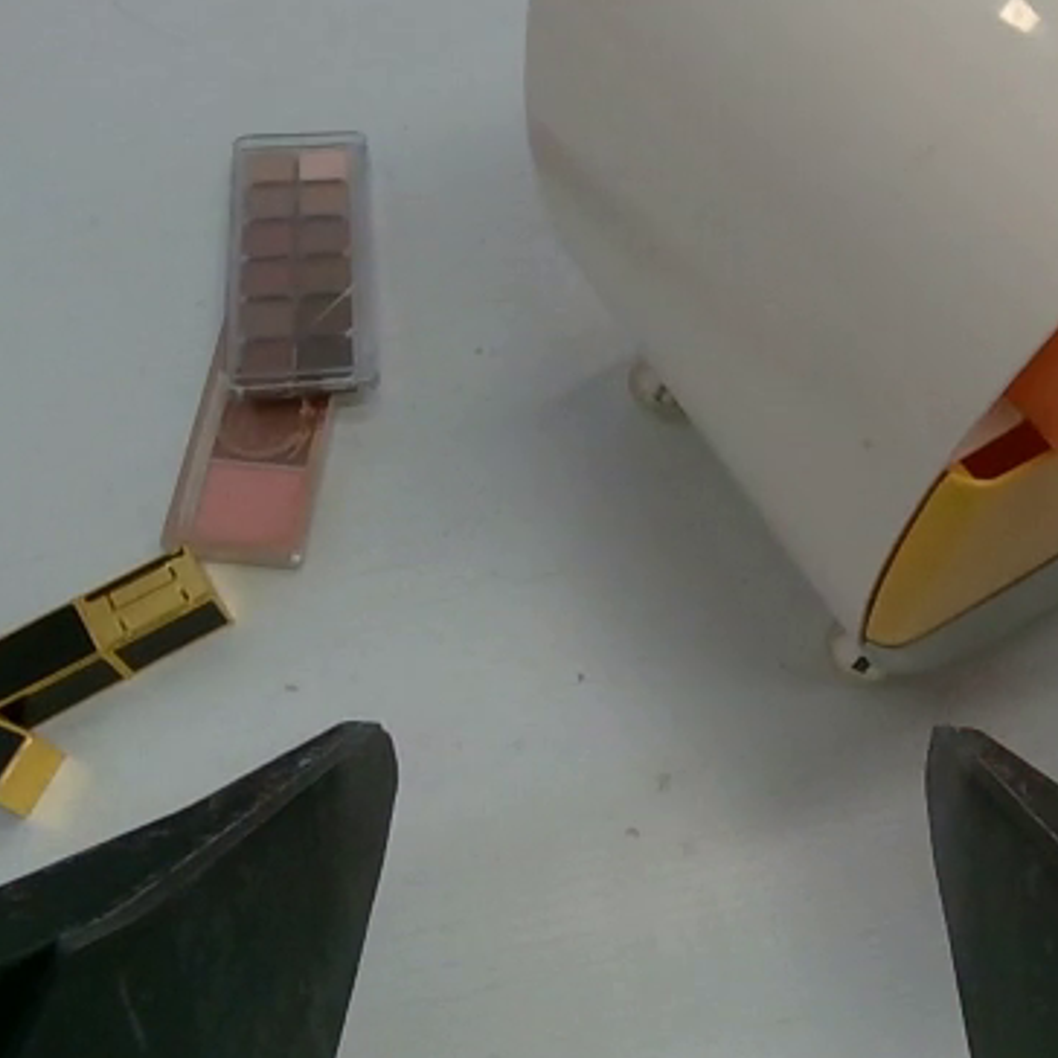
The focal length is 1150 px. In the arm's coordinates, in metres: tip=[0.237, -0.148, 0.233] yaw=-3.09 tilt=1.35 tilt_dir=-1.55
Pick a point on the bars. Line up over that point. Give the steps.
Bars: pixel (91, 632)
Going straight down, the gripper lands at: (598, 994)
Error right in the image ≈ -0.164 m
Error up in the image ≈ 0.102 m
Image right, in the arm's axes = (cos(yaw), sin(yaw)) = (cos(-3.09), sin(-3.09)) = (-0.999, -0.052)
Image up, in the arm's axes = (-sin(yaw), cos(yaw)) = (0.052, -0.999)
Move = error right · image right + error up · image up = -0.164 · (-0.999, -0.052) + 0.102 · (0.052, -0.999) = (0.169, -0.093) m
Target = tip + move = (0.237, -0.148) + (0.169, -0.093) = (0.406, -0.241) m
Length of the move = √(0.169² + (-0.093)²) = 0.193 m
Lined up to begin with (within 0.02 m)? 0.193 ≥ 0.02, so no
